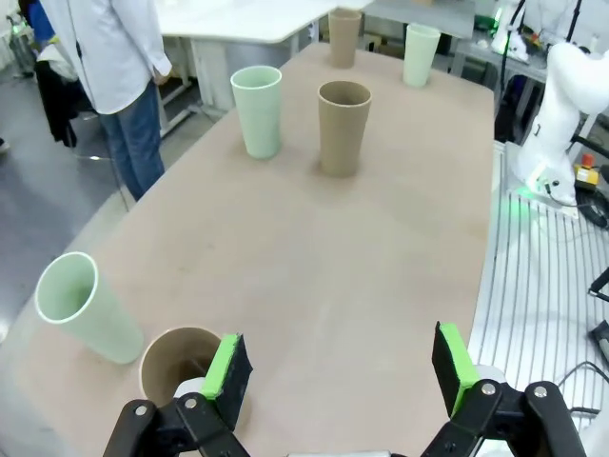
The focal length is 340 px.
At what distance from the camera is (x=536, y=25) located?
189.1 centimetres

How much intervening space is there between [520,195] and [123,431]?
3.217 feet

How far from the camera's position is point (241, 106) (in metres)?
0.561

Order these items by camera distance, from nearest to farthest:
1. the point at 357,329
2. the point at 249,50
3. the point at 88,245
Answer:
the point at 357,329, the point at 88,245, the point at 249,50

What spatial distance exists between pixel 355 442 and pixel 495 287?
0.468 metres

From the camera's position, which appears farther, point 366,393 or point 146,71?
point 146,71

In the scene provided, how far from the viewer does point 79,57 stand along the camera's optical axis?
86.2cm

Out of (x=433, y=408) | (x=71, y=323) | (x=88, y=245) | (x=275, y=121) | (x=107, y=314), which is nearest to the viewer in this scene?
(x=71, y=323)

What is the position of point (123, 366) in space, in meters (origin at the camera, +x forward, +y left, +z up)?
(0.409, 0.260, -0.166)

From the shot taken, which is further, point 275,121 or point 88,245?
point 88,245

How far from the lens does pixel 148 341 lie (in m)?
0.432

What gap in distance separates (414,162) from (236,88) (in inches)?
14.77

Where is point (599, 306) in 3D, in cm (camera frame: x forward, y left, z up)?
(61.6, -69.4, -14.4)

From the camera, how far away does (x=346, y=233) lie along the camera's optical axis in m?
0.552

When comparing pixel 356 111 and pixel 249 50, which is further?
pixel 249 50

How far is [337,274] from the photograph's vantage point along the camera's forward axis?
506 millimetres

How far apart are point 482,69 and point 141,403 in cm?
328.1

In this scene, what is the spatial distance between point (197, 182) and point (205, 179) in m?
0.015

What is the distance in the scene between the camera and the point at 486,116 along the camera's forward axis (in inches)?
31.53

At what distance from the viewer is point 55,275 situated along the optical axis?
31.8cm

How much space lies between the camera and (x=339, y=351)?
0.436 m

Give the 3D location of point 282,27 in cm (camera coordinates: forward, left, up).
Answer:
(114.0, 11.2, 84.2)

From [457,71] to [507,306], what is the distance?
1642 millimetres
